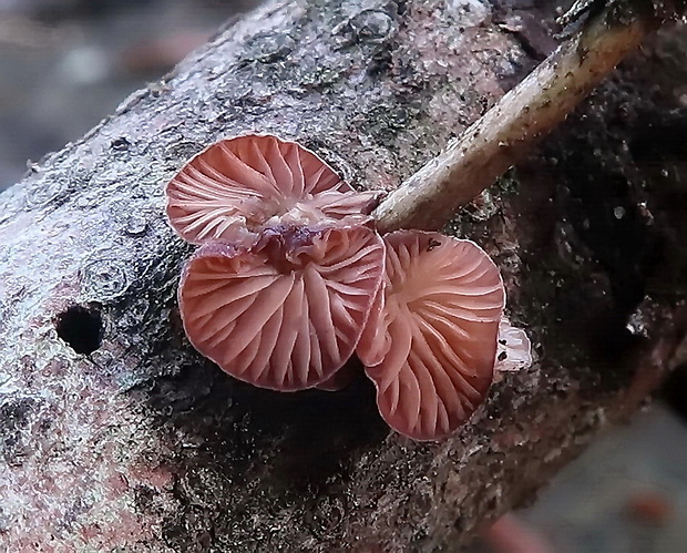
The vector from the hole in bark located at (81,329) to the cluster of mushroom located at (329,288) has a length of 0.5 in.
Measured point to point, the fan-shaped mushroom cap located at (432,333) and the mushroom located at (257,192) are 0.5 in apart.
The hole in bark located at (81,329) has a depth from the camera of 2.7 in.
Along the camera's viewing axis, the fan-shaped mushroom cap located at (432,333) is 2.6 in out.
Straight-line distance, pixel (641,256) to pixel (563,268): 0.2 in.
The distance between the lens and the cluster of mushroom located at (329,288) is 2.5 in.
